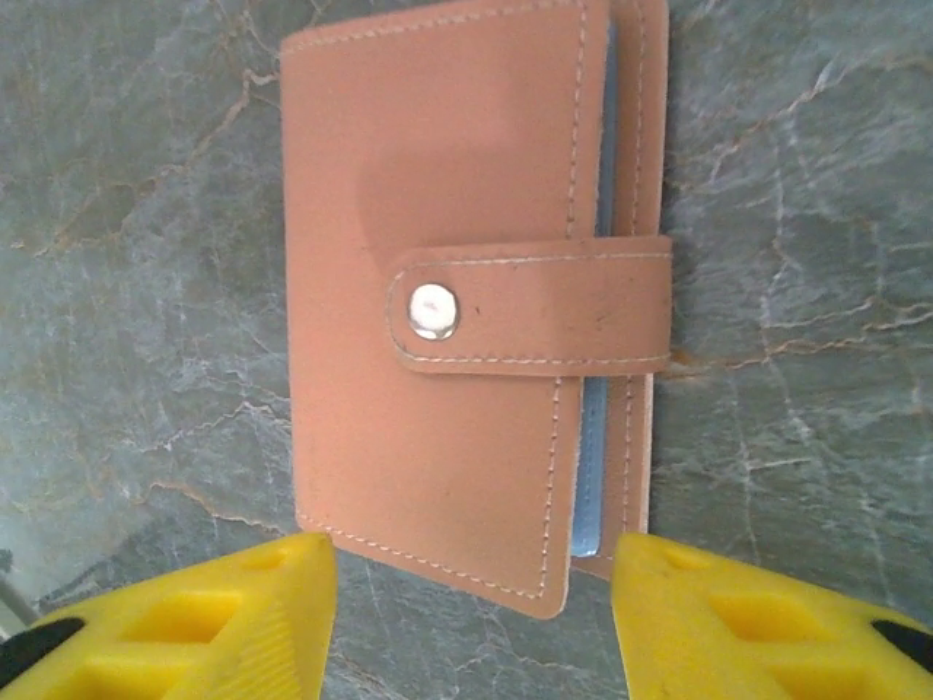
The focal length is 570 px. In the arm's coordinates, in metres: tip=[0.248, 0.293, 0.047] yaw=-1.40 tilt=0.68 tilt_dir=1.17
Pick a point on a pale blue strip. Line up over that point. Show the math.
Pale blue strip: pixel (589, 489)
Going straight down, the gripper lands at: (497, 543)
Offset right in the image ≈ 0.013 m
Offset up in the image ≈ 0.009 m
Image right, in the arm's axes = (cos(yaw), sin(yaw)) = (cos(-1.40), sin(-1.40)) = (0.170, -0.985)
Image up, in the arm's axes = (-sin(yaw), cos(yaw)) = (0.985, 0.170)
Move = offset right × image right + offset up × image up = 0.013 × (0.170, -0.985) + 0.009 × (0.985, 0.170) = (0.011, -0.011) m
New position = tip + move = (0.248, 0.293) + (0.011, -0.011) = (0.259, 0.282) m
Distance to move = √(0.011² + (-0.011)²) = 0.016 m
Lined up to begin with (within 0.02 m)? 0.016 < 0.02, so yes
